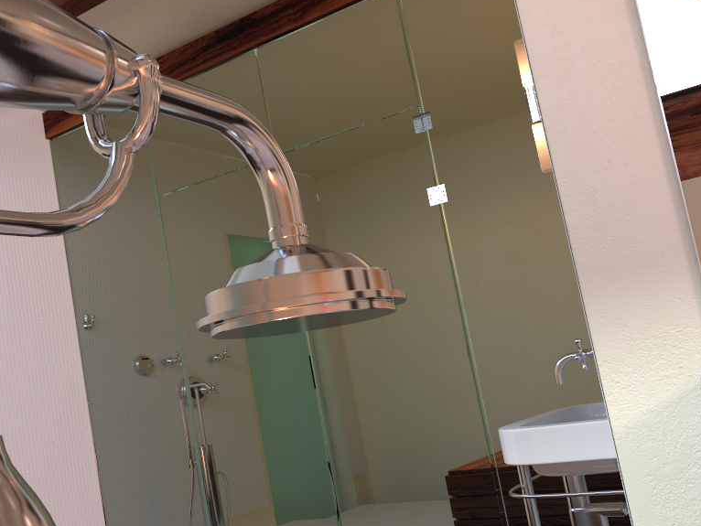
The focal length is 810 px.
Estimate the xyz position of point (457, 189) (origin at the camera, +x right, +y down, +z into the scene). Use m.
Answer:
(0.38, -0.26, 2.95)

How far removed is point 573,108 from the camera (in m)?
1.68

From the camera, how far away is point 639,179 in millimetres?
1598

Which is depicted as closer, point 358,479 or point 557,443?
point 557,443

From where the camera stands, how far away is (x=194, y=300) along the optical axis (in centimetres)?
358

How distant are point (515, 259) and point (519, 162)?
335 millimetres

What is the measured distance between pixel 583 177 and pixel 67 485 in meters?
2.99

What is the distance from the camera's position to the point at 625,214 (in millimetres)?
1606

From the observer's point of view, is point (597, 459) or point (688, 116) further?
point (597, 459)

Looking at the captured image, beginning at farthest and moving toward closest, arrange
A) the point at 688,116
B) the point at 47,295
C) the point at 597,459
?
1. the point at 47,295
2. the point at 597,459
3. the point at 688,116

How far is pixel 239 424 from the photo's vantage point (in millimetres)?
3419

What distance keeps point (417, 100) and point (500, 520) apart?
1555 millimetres

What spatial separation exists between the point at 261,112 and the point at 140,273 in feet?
3.14

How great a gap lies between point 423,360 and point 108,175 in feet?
9.19

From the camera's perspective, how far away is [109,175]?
0.72ft

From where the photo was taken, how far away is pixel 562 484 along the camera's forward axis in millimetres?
2691

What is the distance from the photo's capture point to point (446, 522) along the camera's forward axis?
9.55 feet

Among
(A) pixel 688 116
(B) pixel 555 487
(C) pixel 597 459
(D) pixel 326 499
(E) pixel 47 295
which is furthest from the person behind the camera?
(E) pixel 47 295

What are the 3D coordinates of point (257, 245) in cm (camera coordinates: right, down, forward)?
(-39, -7, 341)

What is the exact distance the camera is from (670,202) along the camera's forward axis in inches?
61.6

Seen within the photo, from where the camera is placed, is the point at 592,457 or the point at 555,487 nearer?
the point at 592,457

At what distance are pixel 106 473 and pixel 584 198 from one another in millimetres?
2967

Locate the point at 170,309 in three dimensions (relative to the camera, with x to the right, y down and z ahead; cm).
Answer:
(-81, 21, 365)
